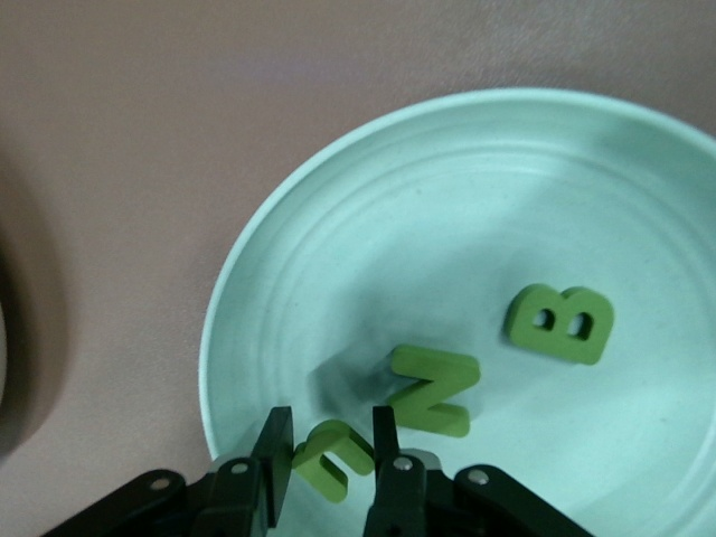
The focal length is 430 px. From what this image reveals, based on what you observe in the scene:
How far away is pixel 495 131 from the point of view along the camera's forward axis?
147mm

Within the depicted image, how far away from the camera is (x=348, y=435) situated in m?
0.151

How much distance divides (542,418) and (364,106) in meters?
0.142

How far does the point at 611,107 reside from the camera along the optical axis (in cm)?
13.3

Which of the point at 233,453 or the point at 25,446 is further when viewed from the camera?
the point at 25,446

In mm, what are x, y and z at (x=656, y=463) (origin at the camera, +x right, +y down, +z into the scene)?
(118, 77, 171)

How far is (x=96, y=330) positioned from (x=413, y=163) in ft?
0.510

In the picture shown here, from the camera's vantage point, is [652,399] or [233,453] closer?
[233,453]

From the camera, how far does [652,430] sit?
0.170m

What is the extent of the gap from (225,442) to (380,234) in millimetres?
98

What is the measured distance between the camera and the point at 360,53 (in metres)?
0.161

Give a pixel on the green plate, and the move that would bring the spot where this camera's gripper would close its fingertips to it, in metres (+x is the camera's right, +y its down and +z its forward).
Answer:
[224, 324], offset (-0.040, -0.039, -0.004)

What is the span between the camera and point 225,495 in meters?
0.101

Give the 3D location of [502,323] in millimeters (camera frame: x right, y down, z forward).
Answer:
(55, 21, 169)

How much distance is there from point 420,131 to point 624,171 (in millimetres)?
73

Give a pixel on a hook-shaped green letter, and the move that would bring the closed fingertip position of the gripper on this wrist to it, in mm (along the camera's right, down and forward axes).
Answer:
(326,480), offset (-2, 16, -9)

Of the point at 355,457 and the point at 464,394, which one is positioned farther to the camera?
the point at 464,394

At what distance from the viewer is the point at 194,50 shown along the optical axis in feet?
0.547

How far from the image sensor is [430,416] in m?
0.168
